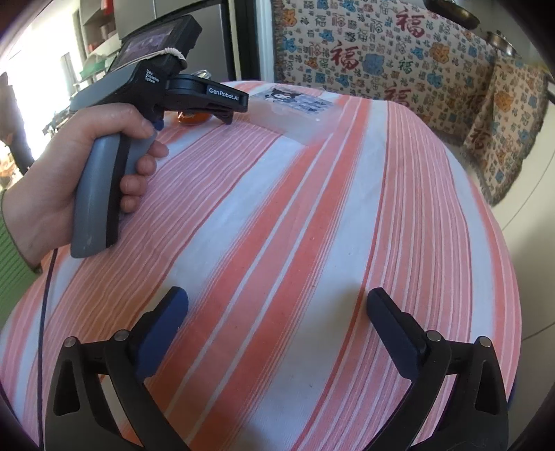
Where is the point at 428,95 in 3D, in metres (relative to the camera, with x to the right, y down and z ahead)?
(0.580, -0.505, 0.534)

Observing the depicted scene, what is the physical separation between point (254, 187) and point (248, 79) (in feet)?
2.667

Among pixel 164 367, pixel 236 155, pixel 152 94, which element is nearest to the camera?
pixel 164 367

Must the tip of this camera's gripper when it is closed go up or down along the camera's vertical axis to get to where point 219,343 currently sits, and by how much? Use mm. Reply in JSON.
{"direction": "down", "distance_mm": 20}

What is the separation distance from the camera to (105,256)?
0.422 ft

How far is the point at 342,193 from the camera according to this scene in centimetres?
15.6

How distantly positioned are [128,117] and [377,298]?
0.598 feet

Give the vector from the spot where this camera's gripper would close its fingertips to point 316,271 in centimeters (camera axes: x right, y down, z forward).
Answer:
(2.2, -1.3, -1.1)

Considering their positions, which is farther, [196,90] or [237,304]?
[196,90]

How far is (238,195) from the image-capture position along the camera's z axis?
6.33 inches

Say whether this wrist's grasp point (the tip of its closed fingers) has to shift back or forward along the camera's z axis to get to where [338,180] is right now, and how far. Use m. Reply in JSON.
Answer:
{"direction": "forward", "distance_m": 0.037}

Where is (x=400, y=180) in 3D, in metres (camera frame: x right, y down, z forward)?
(0.107, -0.042, 0.159)

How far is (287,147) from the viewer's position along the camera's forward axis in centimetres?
19.8

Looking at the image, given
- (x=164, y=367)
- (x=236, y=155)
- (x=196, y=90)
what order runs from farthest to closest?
1. (x=236, y=155)
2. (x=196, y=90)
3. (x=164, y=367)

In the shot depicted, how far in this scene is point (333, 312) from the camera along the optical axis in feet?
0.335

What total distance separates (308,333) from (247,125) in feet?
0.724

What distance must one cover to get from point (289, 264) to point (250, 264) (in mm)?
22

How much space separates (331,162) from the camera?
181 mm

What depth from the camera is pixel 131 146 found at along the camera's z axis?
0.130 metres

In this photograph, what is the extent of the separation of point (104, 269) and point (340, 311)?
163 millimetres

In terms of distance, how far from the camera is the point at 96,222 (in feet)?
0.357

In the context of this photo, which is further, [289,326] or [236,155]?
[236,155]

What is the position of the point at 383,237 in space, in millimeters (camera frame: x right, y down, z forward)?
(70, 5, 128)

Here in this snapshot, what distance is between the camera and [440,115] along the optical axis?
0.566 meters

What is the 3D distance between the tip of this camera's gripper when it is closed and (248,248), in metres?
0.030

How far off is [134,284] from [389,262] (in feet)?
0.531
